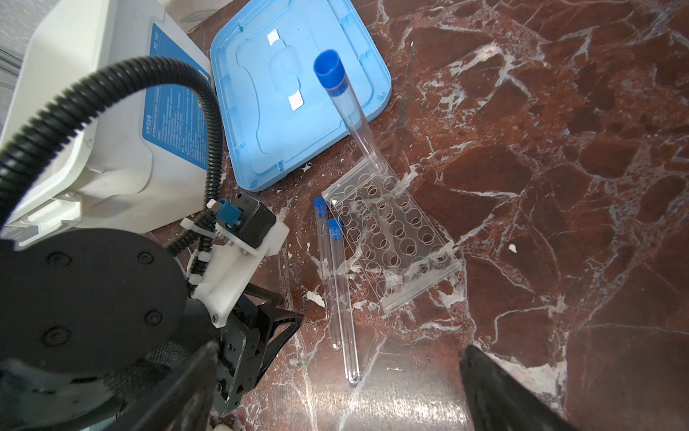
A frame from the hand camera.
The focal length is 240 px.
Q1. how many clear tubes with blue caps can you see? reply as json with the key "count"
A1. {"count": 3}

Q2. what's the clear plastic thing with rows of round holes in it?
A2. a test tube rack

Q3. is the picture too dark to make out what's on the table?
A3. no, it's bright enough

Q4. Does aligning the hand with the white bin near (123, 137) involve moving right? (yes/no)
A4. no

